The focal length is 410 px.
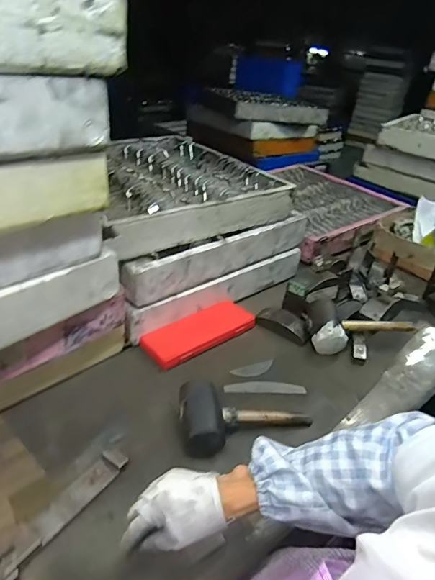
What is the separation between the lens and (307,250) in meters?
1.235

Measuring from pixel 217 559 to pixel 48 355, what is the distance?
0.405 meters

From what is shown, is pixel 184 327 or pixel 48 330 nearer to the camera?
pixel 48 330

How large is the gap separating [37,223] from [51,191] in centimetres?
4.7

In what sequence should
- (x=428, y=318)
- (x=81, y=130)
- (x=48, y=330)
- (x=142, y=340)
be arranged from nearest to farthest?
(x=81, y=130)
(x=48, y=330)
(x=142, y=340)
(x=428, y=318)

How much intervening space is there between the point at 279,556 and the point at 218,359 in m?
0.362

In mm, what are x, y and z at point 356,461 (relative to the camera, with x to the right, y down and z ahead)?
(143, 177, 422)

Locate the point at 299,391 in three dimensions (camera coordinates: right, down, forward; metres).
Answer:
(0.162, 0.198, 0.803)

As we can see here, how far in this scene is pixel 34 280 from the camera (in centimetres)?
59.1

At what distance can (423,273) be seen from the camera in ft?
3.999

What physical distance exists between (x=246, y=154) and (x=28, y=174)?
1.855m

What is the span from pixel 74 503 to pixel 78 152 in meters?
0.476

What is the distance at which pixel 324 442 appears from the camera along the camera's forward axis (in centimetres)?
46.0

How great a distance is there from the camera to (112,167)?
1061mm

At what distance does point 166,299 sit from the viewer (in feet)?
2.872

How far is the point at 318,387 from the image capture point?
0.812 m

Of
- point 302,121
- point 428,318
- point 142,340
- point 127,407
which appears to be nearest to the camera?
point 127,407

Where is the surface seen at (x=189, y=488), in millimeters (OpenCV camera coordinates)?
(-32, 221, 457)

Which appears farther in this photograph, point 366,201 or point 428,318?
point 366,201

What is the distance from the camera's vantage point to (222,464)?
65.4 centimetres

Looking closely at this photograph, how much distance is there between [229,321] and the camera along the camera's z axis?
93.5 cm

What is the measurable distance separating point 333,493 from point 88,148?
0.502m

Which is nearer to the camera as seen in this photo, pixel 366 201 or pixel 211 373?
pixel 211 373
